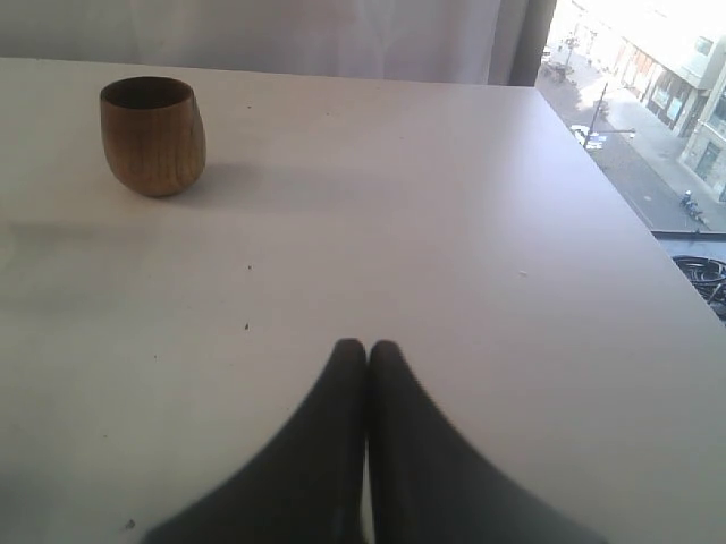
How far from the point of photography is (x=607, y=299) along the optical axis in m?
0.395

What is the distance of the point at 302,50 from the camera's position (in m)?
0.732

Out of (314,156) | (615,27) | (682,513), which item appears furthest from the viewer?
(615,27)

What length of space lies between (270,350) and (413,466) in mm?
272

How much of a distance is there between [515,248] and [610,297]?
0.253 ft

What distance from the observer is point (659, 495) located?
275 mm

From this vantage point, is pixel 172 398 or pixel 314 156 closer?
pixel 172 398

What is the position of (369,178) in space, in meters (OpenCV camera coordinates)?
(0.007, -0.063, 0.514)

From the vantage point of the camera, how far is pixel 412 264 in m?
0.413

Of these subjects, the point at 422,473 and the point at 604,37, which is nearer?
the point at 422,473

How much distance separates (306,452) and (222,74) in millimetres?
698

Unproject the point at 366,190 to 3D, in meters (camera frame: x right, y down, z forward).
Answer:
(0.005, -0.050, 0.495)

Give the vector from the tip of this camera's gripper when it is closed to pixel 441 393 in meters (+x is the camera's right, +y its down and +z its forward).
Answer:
(0.044, 0.049, 0.196)

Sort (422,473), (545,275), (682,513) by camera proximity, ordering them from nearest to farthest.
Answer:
(422,473) < (682,513) < (545,275)

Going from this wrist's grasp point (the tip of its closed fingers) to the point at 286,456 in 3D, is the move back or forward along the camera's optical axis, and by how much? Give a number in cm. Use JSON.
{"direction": "back", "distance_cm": 4.6}

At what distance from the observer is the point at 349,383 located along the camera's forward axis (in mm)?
96

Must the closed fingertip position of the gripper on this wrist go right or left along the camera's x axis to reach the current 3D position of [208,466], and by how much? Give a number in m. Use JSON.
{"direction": "left", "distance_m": 0.076}

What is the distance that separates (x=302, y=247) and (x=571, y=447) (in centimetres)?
22.5

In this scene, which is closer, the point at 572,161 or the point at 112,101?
the point at 112,101

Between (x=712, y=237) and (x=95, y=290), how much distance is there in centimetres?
197.0

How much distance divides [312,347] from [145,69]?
1.687 ft

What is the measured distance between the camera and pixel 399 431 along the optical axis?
0.082 m

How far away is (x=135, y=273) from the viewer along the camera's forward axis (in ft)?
1.258

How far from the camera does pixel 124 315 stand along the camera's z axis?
1.149 ft

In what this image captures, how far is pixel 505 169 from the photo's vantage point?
547 mm

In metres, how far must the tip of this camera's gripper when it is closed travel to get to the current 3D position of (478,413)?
0.206

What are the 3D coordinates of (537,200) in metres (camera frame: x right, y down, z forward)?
(0.157, -0.042, 0.502)
